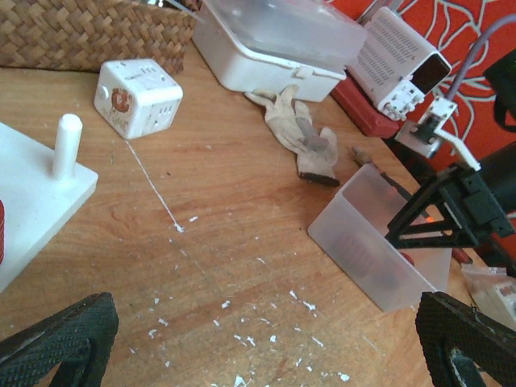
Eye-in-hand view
Q: Can the hand, opened 3.6 centimeters, get around the white cube?
A: No.
Q: Tell me the distance from the camera to the wicker basket. Answer in cm.
A: 28.0 centimeters.
Q: distance camera the white cube
Answer in cm.
A: 27.8 centimeters.
